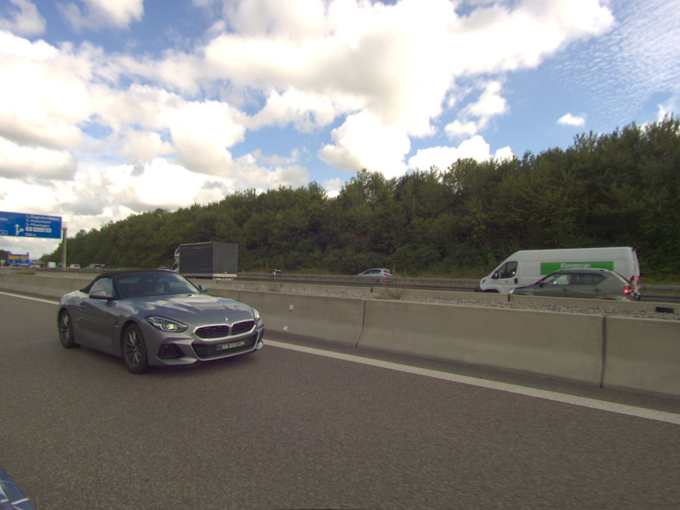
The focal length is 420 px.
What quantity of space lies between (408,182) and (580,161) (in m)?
28.3

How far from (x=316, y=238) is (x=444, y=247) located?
28635 mm

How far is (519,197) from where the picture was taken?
48098 mm

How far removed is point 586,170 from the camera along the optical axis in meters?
44.6

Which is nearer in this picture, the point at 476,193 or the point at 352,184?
the point at 476,193

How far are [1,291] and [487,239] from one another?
48.6 m

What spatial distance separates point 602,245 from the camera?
45.9 meters

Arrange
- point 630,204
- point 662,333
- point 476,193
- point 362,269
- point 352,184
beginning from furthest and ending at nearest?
point 352,184, point 362,269, point 476,193, point 630,204, point 662,333

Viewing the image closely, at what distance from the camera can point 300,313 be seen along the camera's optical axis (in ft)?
27.0

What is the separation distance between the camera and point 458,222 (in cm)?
5469

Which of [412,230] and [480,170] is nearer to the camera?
[412,230]

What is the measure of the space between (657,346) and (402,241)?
55.9m

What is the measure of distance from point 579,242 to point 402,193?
1193 inches

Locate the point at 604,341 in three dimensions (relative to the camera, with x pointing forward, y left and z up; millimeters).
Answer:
(5142, -3110, -986)

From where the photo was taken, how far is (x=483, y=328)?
19.6ft

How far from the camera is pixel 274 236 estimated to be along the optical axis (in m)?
73.5

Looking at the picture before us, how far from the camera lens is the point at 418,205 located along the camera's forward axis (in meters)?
68.0

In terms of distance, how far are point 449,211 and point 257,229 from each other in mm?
34723

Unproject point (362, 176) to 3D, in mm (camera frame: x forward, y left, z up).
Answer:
(77336, -4100, 13910)

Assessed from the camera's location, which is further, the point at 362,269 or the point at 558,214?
the point at 362,269

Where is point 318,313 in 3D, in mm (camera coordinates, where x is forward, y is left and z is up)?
(7925, 408, -1061)

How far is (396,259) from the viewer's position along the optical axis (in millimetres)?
57972

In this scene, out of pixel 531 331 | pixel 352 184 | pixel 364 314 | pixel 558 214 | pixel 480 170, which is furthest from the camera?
pixel 352 184
